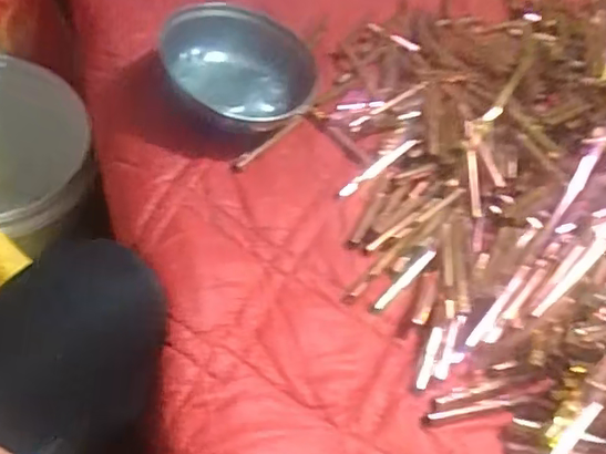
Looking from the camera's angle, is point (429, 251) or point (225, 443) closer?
point (225, 443)

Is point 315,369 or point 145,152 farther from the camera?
point 145,152

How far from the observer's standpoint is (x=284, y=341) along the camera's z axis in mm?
480

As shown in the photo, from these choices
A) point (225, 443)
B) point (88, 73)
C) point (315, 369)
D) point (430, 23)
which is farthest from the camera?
point (430, 23)

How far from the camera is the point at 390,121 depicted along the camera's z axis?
62.6 cm

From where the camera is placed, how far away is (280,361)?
18.46 inches

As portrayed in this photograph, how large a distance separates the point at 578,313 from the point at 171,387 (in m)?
0.306

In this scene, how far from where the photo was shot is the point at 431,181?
589 mm

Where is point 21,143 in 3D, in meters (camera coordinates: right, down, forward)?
(-0.404, -0.121, 0.901)

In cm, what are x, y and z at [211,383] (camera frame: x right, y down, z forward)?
(-6.4, 10.9, 43.8)

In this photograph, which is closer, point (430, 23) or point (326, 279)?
point (326, 279)

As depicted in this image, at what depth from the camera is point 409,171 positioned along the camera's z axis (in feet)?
1.939

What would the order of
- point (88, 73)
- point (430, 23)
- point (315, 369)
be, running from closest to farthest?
point (315, 369) < point (88, 73) < point (430, 23)

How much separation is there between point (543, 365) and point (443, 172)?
7.46 inches

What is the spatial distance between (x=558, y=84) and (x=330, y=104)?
0.246 m

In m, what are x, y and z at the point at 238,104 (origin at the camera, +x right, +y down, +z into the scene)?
(-0.062, -0.115, 0.616)

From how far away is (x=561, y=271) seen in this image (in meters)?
0.538

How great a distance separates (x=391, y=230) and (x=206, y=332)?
0.185 m

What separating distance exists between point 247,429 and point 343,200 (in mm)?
226

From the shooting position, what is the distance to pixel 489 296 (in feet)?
1.694

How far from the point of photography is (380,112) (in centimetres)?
62.7

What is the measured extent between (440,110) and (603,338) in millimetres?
251

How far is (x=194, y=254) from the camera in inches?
19.72
